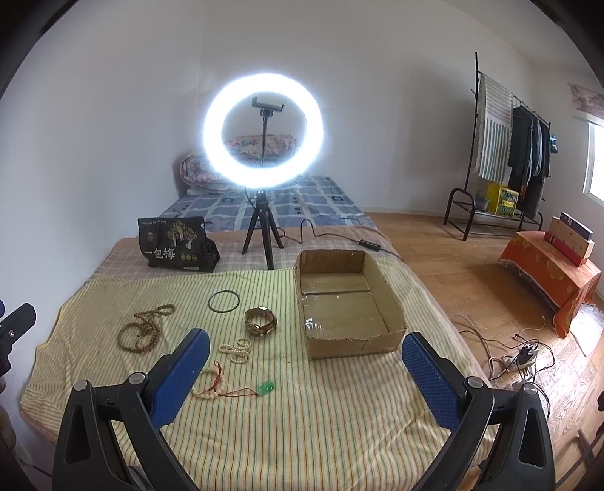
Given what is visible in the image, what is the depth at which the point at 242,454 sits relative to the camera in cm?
21.8

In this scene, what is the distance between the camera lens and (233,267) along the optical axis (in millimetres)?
589

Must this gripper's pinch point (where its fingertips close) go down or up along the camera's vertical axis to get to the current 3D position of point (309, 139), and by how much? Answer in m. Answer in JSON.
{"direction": "up", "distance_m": 0.313}

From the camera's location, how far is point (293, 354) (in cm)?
36.8

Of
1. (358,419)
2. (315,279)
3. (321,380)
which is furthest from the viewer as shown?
(315,279)

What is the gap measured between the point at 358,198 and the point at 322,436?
74.42 inches

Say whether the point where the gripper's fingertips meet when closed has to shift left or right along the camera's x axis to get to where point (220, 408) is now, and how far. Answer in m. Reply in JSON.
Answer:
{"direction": "left", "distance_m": 0.123}

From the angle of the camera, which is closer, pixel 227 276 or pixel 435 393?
pixel 435 393

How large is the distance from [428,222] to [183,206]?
191.8 cm

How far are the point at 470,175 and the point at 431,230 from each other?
2.069 ft

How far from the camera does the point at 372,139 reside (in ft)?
5.353

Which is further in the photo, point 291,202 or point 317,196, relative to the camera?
point 317,196

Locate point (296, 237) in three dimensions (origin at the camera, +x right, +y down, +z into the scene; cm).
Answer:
(-2.5, -7.8, 74.0)

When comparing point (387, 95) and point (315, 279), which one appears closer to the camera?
point (315, 279)

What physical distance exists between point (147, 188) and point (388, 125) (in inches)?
69.12

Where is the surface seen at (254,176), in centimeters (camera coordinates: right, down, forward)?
(-11.4, -19.6, 49.7)

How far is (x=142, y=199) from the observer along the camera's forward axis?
2.705ft

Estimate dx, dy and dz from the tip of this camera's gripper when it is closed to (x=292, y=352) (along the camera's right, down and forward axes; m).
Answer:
(-0.021, 0.115, 0.242)

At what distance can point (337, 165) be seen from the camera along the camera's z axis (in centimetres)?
174.6

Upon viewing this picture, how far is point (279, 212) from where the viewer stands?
990 millimetres

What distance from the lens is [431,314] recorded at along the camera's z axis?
441 millimetres

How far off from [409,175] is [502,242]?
1131 mm

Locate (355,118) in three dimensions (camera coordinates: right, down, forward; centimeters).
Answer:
(39.9, -112.3, 153.1)

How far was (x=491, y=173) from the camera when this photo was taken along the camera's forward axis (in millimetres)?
1412

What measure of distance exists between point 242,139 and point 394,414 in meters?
1.381

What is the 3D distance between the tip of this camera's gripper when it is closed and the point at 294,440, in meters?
0.229

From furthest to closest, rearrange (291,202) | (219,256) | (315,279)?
1. (291,202)
2. (219,256)
3. (315,279)
